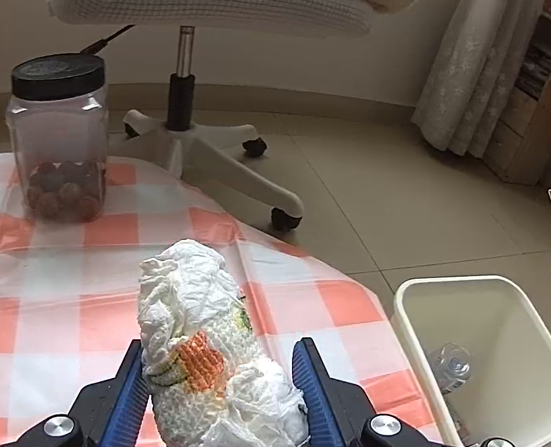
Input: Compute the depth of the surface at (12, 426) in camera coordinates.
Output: It's 20.7cm away.
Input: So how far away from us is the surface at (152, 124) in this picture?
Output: Approximately 90.2cm.
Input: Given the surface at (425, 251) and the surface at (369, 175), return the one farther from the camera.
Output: The surface at (369, 175) is the more distant one.
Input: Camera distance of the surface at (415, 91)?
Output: About 149.1cm from the camera.
